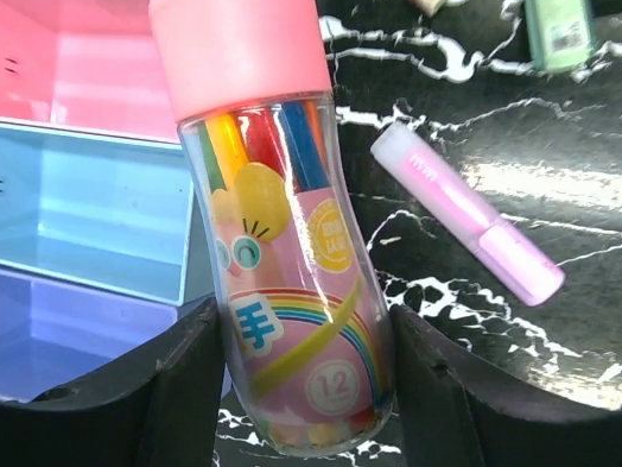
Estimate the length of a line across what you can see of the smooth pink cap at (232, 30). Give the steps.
Real size ≈ 4.2 cm
Edge pixels: (158, 46), (317, 13)
Size in pixels = √((317 - 158)² + (46 - 13)²) = 162 px
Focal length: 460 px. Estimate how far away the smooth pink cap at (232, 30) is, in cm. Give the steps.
Distance from the camera = focal length · real size / size in pixels = 460 · 4.2 / 162 = 11.9 cm
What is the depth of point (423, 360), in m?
0.11
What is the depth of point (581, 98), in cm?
22.8
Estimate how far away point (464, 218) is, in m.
0.23
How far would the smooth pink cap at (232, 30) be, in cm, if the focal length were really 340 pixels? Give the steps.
Distance from the camera = focal length · real size / size in pixels = 340 · 4.2 / 162 = 8.8 cm
